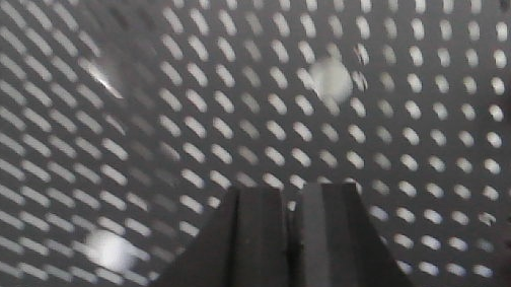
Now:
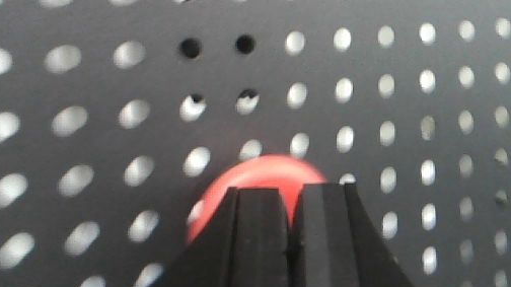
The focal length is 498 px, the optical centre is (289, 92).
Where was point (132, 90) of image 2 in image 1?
[509, 9]
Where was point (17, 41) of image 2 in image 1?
out of view
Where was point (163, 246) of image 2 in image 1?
[509, 91]
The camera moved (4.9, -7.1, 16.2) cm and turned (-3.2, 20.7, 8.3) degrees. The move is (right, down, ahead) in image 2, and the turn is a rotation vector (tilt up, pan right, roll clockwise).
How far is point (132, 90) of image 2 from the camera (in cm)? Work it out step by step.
Same point in image 1: (509, 9)
Lens distortion: small
Corrected for the turn = (509, 9) rotated by (3.2, -20.7, -8.3) degrees = (303, -29)
Parallax in x = 303 - 132 = 171 px
Pixels from centre = 303 - 289 = 14 px
Depth = (focal length × move right - pixels from centre × move ahead) / parallax = (498 × 4.9 - 14 × 16.2) / 171 = (2440.2 - 226.8) / 171 = 2213.4 / 171 = 12.9 cm
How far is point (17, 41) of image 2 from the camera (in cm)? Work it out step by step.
Same point in image 1: out of view, so can't triangulate
Depth ≈ 12.2 cm
